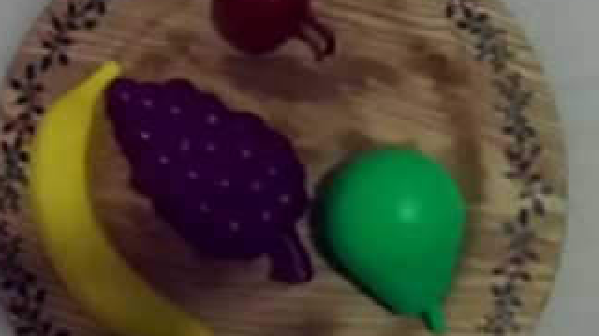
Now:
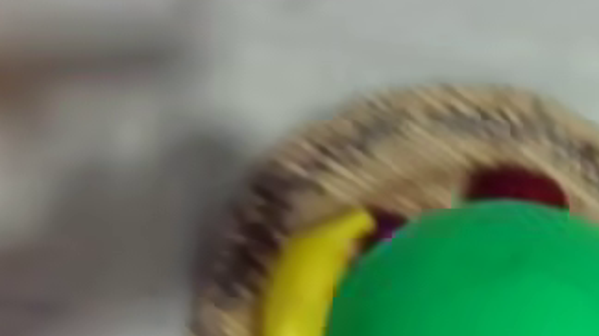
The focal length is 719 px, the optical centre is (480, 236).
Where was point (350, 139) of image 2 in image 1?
[84, 4]
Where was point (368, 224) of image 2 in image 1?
[118, 72]
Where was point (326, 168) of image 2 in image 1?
[67, 40]
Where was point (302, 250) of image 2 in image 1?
[54, 116]
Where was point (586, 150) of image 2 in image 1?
out of view
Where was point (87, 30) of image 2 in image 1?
out of view
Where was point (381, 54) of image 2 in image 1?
out of view
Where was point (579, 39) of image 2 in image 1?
out of view
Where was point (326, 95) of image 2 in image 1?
out of view
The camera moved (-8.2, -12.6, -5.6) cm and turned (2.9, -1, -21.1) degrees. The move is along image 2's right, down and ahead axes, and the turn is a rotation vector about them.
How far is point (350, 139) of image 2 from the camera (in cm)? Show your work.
Match in image 1: (84, 4)
Lens distortion: too large to triangulate
Estimated depth ≈ 40.6 cm
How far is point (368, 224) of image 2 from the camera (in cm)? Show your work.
Match in image 1: (118, 72)
Lens distortion: too large to triangulate
Estimated depth ≈ 40.3 cm
